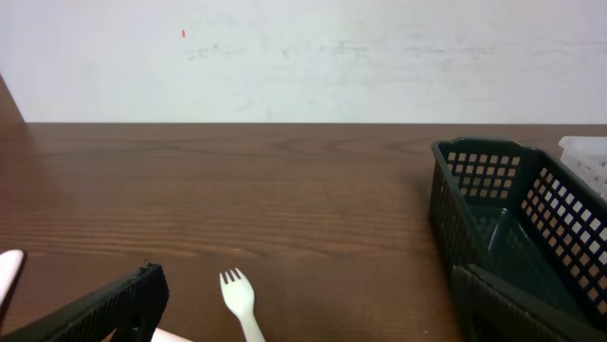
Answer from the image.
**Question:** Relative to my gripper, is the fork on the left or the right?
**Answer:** The fork? left.

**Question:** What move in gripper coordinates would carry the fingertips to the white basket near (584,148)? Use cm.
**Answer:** Shift 33.6cm to the right, 6.5cm down and 27.2cm forward.

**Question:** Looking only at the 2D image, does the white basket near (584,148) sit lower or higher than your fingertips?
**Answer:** The white basket near (584,148) is higher in the 2D image.

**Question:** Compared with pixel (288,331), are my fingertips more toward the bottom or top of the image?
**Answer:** The fingertips are closer to the top edge than pixel (288,331).

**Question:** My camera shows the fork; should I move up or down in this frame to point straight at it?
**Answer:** Nudge it down.

